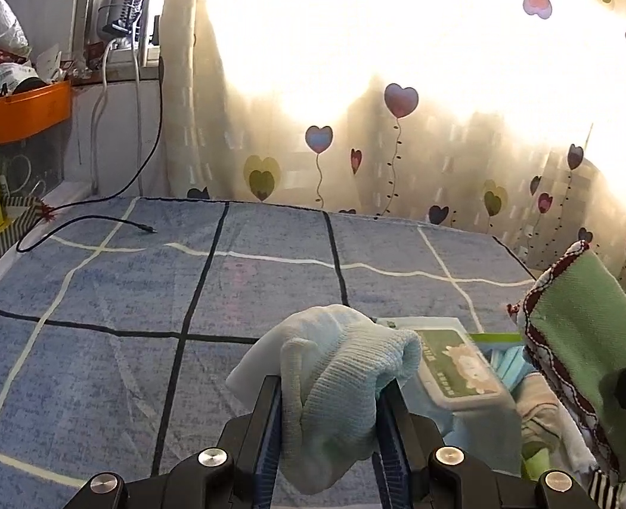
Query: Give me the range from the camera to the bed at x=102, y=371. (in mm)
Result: 271 millimeters
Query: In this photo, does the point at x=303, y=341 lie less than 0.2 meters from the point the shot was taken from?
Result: Yes
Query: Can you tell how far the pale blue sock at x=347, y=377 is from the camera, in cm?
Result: 9.6 centimeters
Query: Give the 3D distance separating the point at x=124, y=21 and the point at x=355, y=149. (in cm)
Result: 52.3 centimeters
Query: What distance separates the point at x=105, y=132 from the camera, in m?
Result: 0.615 meters
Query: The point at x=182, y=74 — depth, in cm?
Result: 47.8 centimeters
